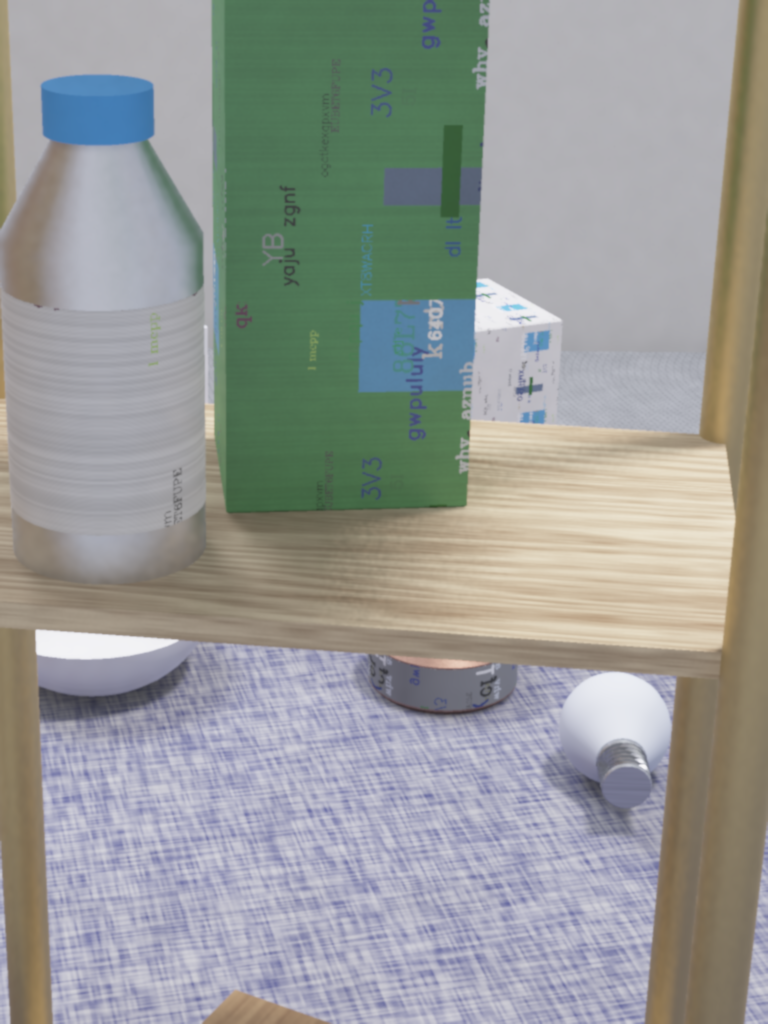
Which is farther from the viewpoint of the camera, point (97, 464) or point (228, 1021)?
point (228, 1021)

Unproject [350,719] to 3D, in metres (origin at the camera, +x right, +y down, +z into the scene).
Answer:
(-0.018, 0.114, 1.115)

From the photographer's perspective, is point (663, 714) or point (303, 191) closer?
point (303, 191)

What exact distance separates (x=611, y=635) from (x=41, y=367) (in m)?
0.170

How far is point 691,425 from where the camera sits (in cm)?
406.4

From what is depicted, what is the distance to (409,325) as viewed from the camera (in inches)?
23.72

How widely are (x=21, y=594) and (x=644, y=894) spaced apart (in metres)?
0.487

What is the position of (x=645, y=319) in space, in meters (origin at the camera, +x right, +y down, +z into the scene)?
(0.575, -0.424, 4.463)

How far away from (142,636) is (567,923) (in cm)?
44.0

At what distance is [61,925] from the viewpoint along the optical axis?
3.044ft

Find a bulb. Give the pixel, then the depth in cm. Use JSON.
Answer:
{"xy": [616, 735], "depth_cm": 101.9}

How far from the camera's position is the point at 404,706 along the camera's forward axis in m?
1.125

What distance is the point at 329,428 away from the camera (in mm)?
612

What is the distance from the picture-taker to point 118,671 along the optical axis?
3.585 feet

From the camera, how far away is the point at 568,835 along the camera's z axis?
3.316 feet

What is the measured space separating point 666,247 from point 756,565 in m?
3.959

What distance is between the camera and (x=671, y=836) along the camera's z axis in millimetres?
749

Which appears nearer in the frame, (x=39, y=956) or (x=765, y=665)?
(x=765, y=665)
